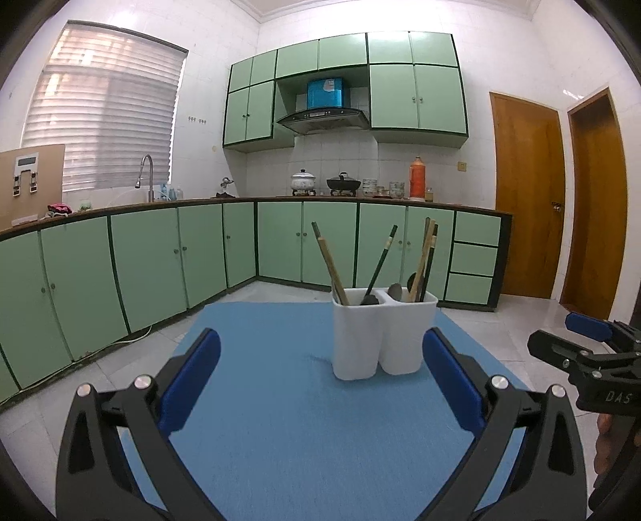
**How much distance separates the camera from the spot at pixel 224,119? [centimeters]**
220.2 cm

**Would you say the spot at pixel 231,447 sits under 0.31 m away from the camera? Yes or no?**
yes

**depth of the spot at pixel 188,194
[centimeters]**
198.1 cm

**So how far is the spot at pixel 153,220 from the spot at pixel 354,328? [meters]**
1.398 m

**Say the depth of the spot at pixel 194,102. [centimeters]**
177.3 cm

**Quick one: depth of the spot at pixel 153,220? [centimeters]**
118.5 cm

